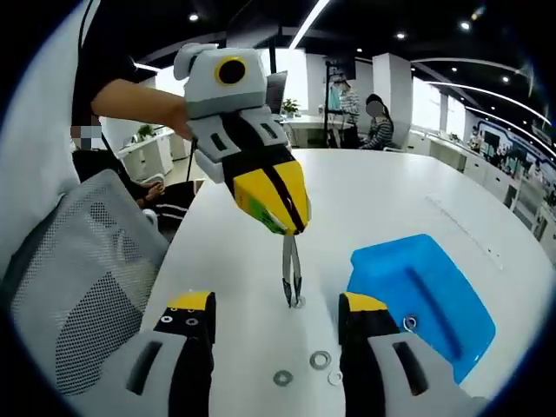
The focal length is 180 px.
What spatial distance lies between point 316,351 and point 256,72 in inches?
10.00

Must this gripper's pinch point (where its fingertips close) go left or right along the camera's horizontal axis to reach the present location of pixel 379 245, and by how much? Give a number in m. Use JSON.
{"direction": "right", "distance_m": 0.100}

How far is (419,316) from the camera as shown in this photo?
133mm

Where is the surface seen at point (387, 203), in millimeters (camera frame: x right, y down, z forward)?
(231, -18, 342)

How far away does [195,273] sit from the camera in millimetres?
210

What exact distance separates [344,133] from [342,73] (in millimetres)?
901

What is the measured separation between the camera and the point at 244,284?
19.9 centimetres

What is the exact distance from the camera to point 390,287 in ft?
0.58

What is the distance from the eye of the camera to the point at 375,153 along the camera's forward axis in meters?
0.72

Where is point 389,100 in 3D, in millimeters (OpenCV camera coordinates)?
(2432, -2461, 2935)

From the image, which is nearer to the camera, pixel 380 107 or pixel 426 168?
pixel 426 168

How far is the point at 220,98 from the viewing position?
0.435ft

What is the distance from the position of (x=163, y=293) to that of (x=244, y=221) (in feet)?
0.57

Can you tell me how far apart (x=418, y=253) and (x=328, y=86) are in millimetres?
1979

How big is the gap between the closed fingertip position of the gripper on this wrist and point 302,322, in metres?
0.06

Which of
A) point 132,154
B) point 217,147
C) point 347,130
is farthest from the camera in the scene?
point 132,154

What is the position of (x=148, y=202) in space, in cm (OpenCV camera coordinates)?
(-64.1, -4.6, 74.2)

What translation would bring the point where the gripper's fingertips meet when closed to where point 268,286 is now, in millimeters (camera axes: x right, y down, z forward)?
(-16, 22, 71)

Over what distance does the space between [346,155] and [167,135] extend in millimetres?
3492

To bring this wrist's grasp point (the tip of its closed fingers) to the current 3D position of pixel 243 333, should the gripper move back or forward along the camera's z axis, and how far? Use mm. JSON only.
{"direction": "forward", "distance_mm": 21}

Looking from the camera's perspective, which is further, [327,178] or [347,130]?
[347,130]

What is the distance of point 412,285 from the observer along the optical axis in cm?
17.0

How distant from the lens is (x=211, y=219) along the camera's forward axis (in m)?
0.31

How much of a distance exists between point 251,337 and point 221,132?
0.608 feet

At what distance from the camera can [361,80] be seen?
11.314 ft

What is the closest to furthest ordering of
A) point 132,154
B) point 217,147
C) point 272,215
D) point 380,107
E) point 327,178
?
1. point 272,215
2. point 217,147
3. point 327,178
4. point 380,107
5. point 132,154
